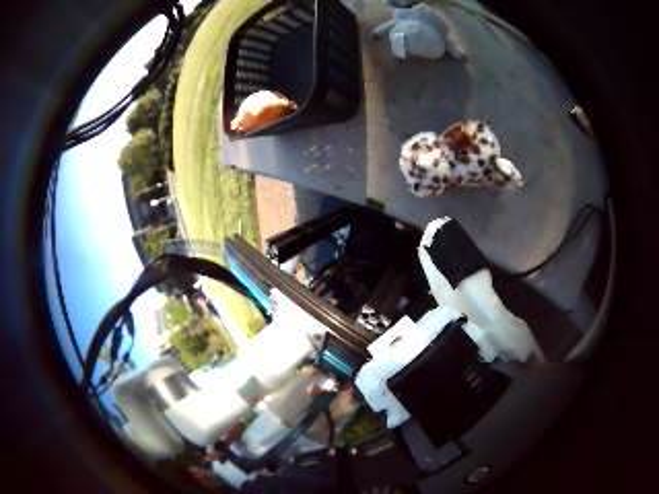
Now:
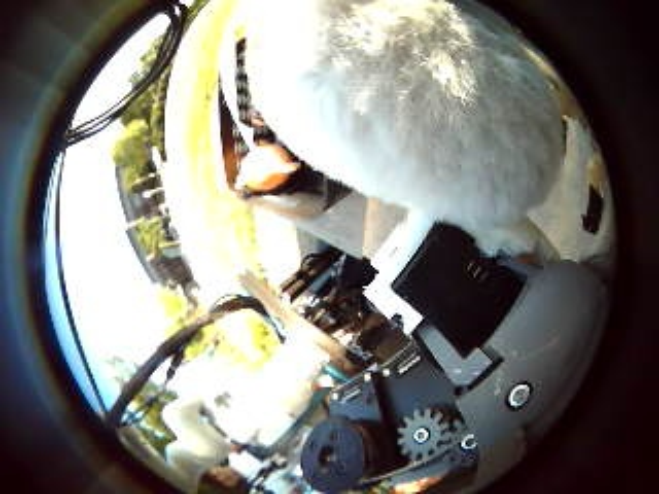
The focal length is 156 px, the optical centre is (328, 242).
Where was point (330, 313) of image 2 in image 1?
[332, 292]
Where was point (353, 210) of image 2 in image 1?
[355, 144]
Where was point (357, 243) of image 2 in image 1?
[359, 187]
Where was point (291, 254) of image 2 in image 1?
hidden
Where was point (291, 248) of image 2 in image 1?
hidden
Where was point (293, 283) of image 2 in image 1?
[285, 237]
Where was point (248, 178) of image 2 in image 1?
[244, 112]
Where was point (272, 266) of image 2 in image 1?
hidden
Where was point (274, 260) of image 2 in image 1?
hidden
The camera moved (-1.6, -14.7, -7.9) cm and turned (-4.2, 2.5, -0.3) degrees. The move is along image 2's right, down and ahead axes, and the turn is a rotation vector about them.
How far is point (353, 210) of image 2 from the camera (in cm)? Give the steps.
Match in image 1: (355, 144)
Lens distortion: too large to triangulate
Estimated depth ~ 33.7 cm
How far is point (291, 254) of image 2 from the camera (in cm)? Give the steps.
Match in image 1: hidden, so can't triangulate
Estimated depth ~ 154.8 cm
